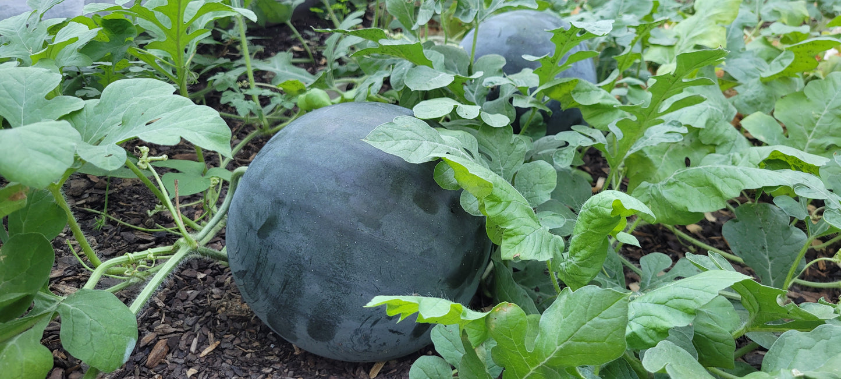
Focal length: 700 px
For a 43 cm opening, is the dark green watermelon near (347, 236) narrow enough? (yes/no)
Yes.
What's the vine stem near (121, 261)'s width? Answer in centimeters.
Approximately 0.8 cm.
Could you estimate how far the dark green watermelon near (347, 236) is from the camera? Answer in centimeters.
Maybe 62.4 cm.
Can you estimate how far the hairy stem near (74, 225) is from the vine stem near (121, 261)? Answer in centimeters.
My estimate is 5.8 cm.
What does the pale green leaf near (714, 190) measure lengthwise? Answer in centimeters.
Approximately 18.0 cm.
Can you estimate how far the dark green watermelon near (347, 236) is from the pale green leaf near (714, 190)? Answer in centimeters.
Around 36.2 cm.
